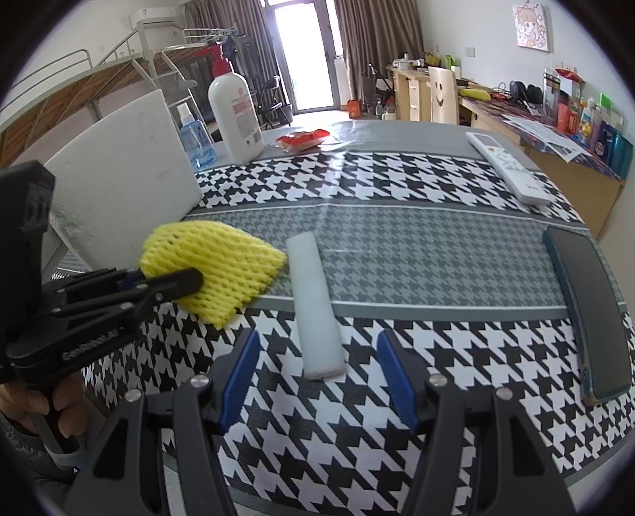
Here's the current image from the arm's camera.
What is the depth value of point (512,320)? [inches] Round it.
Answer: 5 in.
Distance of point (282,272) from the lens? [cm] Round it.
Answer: 18 cm.
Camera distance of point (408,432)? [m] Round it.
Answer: 0.10 m.
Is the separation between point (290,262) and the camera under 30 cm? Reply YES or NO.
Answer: YES.
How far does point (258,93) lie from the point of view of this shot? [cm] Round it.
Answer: 288 cm.
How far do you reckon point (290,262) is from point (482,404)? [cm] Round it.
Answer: 15 cm.
